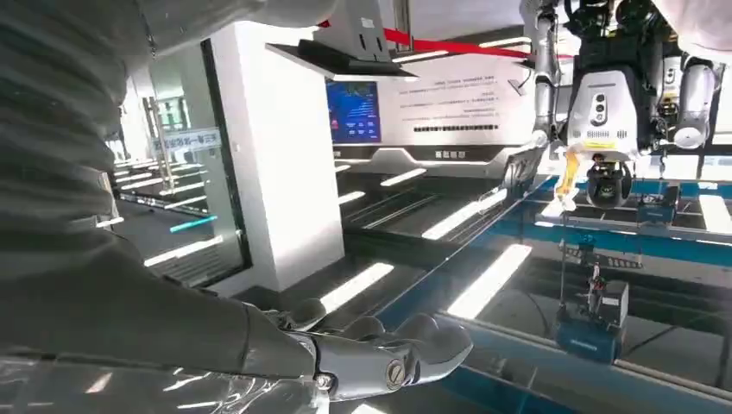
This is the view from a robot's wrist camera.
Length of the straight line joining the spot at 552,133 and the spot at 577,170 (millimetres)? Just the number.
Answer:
237
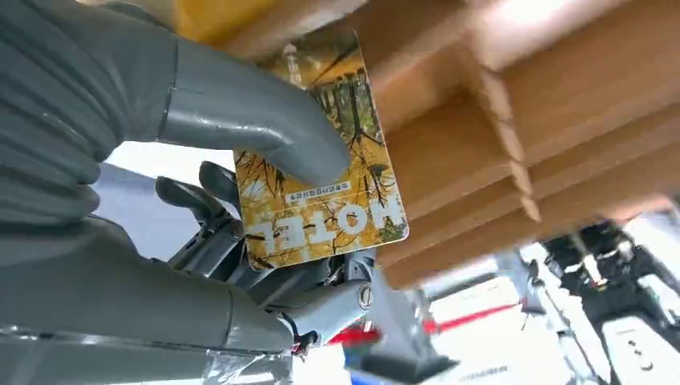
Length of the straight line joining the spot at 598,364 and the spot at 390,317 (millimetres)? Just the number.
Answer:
1204
